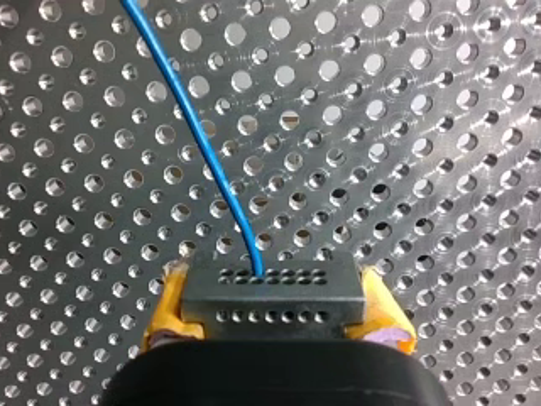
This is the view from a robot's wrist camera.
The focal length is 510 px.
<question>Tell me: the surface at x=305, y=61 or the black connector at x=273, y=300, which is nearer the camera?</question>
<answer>The black connector at x=273, y=300, I think.</answer>
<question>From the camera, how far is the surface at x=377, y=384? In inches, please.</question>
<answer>3.1 inches.</answer>
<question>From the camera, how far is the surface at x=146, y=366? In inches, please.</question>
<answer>About 3.2 inches.</answer>
